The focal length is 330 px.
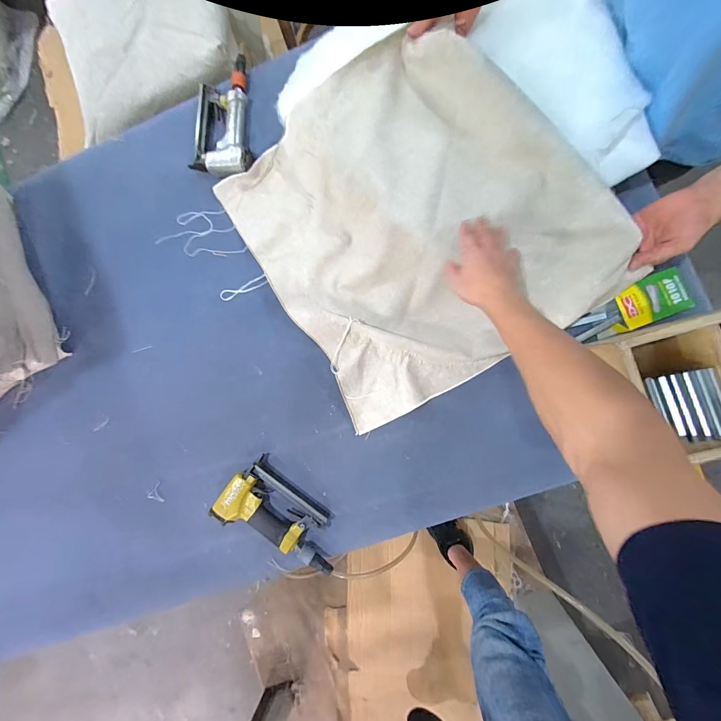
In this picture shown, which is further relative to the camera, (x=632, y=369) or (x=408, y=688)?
(x=408, y=688)

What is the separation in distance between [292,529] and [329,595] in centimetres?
72.2

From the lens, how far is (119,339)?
721mm

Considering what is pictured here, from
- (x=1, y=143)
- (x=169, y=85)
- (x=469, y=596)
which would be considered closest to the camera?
(x=469, y=596)

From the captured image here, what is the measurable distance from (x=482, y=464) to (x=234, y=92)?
2.978 ft

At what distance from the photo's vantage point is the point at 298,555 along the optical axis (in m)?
0.631

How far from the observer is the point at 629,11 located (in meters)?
0.495

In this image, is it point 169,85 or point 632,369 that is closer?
point 632,369

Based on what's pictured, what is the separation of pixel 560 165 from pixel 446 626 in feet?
4.269

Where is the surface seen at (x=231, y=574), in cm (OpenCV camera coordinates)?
(-26.4, 43.7, 67.7)

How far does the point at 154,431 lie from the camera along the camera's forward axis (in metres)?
0.693

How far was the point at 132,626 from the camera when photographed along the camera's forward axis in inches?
60.73

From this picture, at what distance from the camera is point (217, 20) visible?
979 mm

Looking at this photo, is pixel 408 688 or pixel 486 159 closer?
pixel 486 159

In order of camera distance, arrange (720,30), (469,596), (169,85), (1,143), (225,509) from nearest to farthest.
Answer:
(720,30) → (225,509) → (469,596) → (169,85) → (1,143)

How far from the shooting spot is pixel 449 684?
3.504 ft

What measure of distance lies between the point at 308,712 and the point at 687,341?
1577 millimetres

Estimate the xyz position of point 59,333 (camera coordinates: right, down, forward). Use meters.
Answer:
(-0.674, -0.061, 0.740)

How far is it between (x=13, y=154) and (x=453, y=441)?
8.960 ft

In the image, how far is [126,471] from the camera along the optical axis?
2.301 feet

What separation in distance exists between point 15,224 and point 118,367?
429 mm

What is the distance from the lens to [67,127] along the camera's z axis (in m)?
1.589

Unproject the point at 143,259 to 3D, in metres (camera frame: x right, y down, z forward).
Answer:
(-0.474, -0.221, 0.722)
